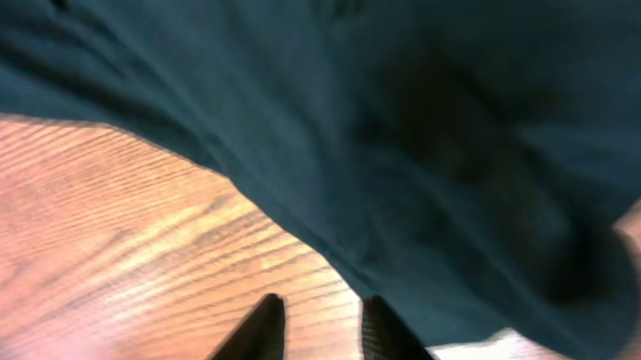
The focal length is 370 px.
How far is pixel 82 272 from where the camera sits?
24.7 cm

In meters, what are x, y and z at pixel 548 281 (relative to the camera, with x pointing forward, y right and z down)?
(0.160, 0.099, 0.044)

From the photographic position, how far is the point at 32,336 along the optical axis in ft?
0.97

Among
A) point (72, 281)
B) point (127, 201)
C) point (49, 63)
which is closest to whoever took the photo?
point (49, 63)

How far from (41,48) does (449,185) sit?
0.659 ft

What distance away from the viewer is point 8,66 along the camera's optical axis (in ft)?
0.60

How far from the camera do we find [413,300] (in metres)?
0.18

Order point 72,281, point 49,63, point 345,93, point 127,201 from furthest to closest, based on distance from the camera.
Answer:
point 72,281 → point 127,201 → point 49,63 → point 345,93

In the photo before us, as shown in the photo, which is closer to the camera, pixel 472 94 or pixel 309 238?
pixel 472 94

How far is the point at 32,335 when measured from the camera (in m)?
0.30

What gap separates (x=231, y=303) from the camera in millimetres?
225

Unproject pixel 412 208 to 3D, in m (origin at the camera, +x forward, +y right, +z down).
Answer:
(0.164, 0.041, 0.013)

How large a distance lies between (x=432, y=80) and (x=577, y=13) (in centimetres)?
5.1

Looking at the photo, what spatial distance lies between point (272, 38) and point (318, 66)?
2.2cm

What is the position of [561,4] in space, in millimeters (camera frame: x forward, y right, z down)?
(122, 81, -59)

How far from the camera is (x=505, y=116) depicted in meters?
0.14

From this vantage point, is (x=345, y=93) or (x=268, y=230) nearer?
(x=345, y=93)

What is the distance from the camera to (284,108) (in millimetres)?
161

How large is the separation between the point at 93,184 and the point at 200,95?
0.10m

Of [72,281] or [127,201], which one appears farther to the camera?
[72,281]

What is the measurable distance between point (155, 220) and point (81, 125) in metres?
0.06

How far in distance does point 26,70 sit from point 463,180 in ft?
0.70

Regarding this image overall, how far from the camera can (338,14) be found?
0.457ft
